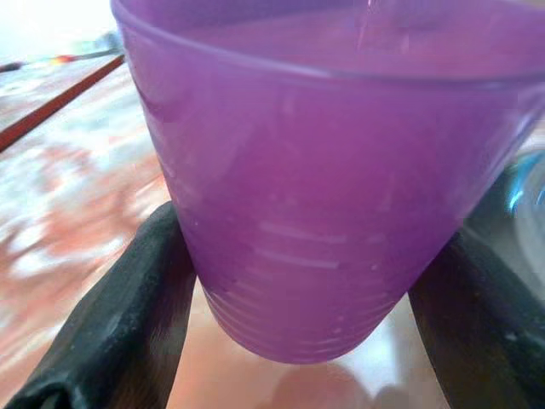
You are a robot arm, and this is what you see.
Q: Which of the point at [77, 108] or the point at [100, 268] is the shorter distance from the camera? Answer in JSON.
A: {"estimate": "point at [100, 268]"}
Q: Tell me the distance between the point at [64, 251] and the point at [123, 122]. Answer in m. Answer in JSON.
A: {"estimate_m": 0.222}
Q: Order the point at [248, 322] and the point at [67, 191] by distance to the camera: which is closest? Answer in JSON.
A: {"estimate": "point at [248, 322]"}
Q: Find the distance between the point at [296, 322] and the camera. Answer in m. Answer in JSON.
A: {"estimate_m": 0.072}
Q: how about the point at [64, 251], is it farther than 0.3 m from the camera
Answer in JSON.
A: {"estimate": false}
